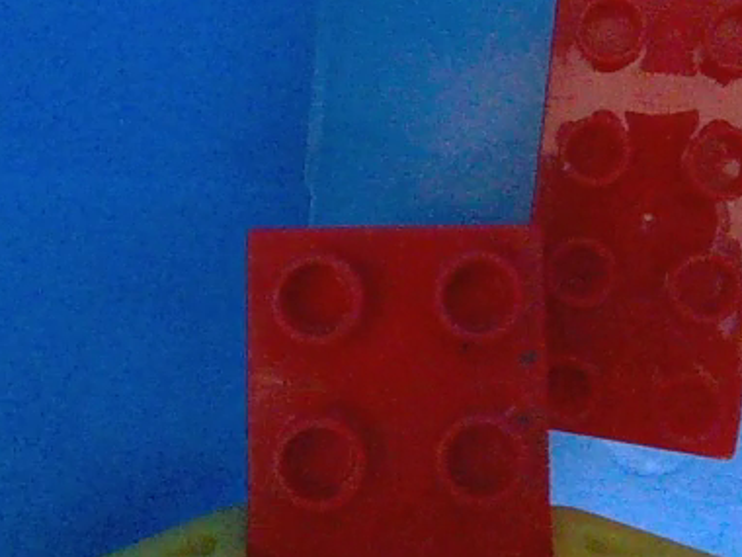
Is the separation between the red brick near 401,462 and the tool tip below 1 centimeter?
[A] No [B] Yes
A
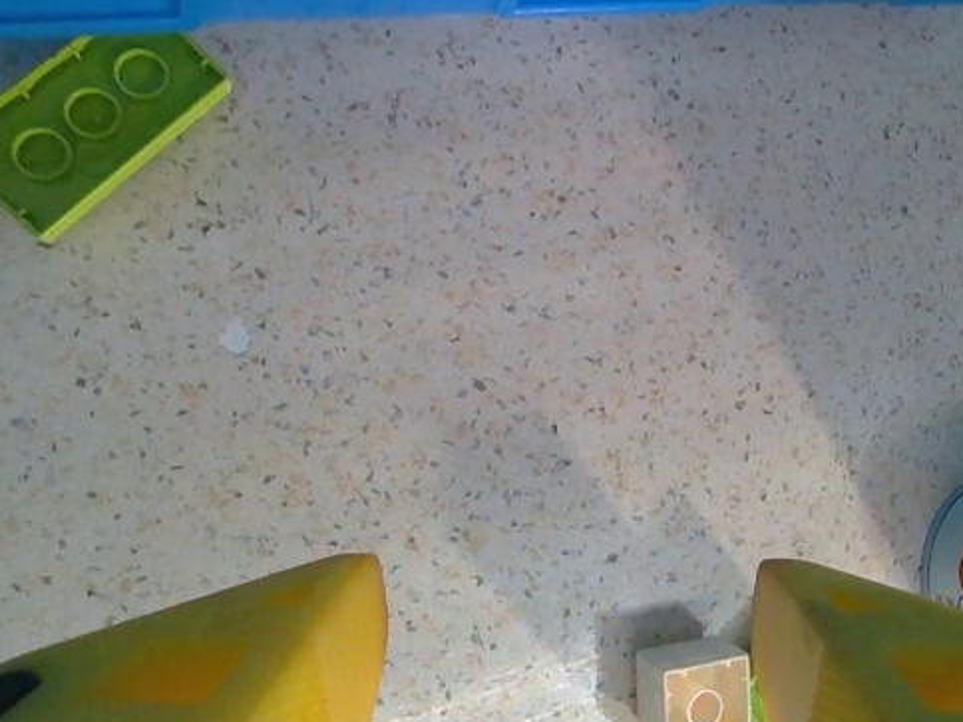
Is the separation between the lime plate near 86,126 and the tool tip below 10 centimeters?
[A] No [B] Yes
A
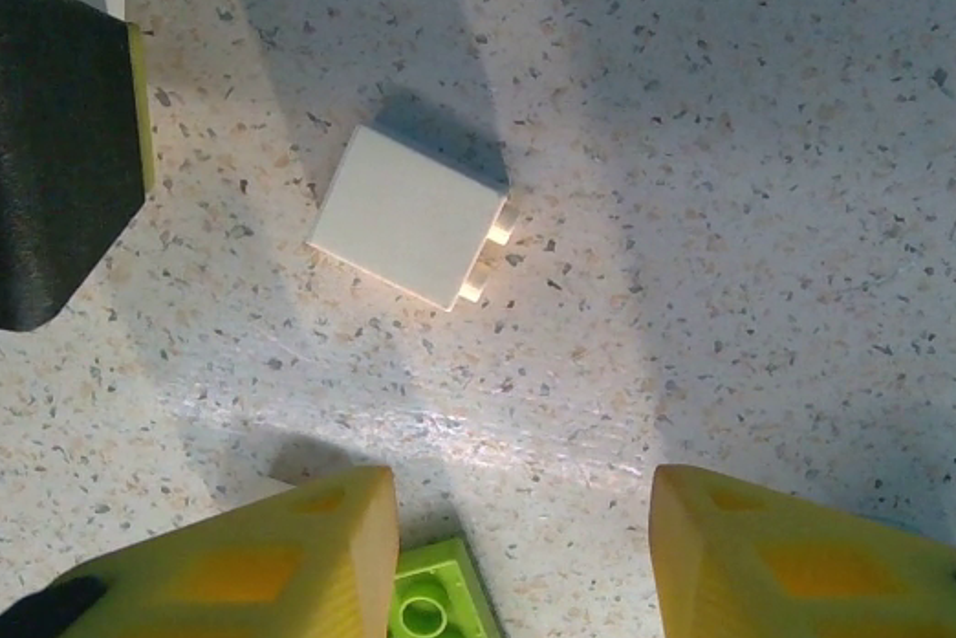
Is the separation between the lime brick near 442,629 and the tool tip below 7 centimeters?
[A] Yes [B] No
B
